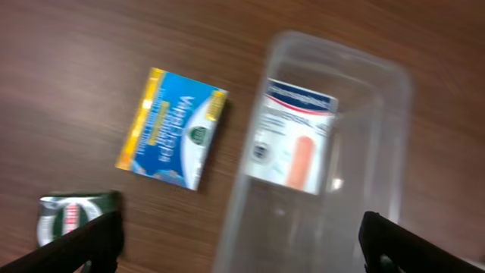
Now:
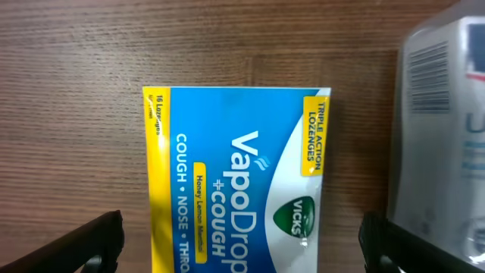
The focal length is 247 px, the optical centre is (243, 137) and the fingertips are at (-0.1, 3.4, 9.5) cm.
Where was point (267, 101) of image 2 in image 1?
[199, 87]
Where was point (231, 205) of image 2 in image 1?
[173, 122]
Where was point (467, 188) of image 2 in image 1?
[260, 132]
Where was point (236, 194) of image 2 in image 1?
[177, 118]
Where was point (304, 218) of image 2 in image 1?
[201, 136]
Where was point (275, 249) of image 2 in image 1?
[185, 147]
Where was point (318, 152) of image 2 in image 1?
[213, 112]
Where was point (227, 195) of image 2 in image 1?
[173, 117]
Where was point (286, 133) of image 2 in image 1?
[201, 100]
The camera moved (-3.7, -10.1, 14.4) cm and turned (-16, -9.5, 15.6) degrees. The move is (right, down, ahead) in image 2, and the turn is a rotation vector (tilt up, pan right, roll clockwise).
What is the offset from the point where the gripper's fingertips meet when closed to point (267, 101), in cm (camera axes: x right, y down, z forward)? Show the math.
Same point in image 1: (199, 87)
Lens distortion: small
Corrected for the turn = (199, 87) rotated by (16, 9.5, -15.6) degrees = (215, 21)
Shift in y = 21 - 101 = -80 px
Pixels from centre = 21 - 137 = -116 px
Depth = (focal length * move down - pixels from centre * move ahead) / shift = (247 * (-10.1) - (-116) * 14.4) / (-80) = (-2494.7 - (-1670.4)) / (-80) = -824.3 / (-80) = 10.3 cm
Right of the camera = (x - centre x) * depth / focal length = (267 - 243) * 10.3 / 247 = 1.0 cm
Down from the camera = (y - centre y) * depth / focal length = (101 - 137) * 10.3 / 247 = -1.5 cm
From the fingertips = (right, down, depth) - fingertips = (1.0, -1.5, 10.3) - (-0.1, 3.4, 9.5) = (1.1, -4.9, 0.8) cm
Between the fingers? no
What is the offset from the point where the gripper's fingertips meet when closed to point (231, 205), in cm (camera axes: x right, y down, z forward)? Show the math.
Same point in image 1: (173, 122)
Lens distortion: small
Corrected for the turn = (173, 122) rotated by (16, 9.5, -15.6) degrees = (202, 67)
Shift in y = 67 - 205 = -138 px
Pixels from centre = 67 - 137 = -70 px
Depth = (focal length * move down - pixels from centre * move ahead) / shift = (247 * (-10.1) - (-70) * 14.4) / (-138) = (-2494.7 - (-1008)) / (-138) = -1486.7 / (-138) = 10.8 cm
Right of the camera = (x - centre x) * depth / focal length = (231 - 243) * 10.8 / 247 = -0.5 cm
Down from the camera = (y - centre y) * depth / focal length = (205 - 137) * 10.8 / 247 = 3.0 cm
From the fingertips = (right, down, depth) - fingertips = (-0.5, 3.0, 10.8) - (-0.1, 3.4, 9.5) = (-0.4, -0.4, 1.3) cm
Between the fingers? maybe
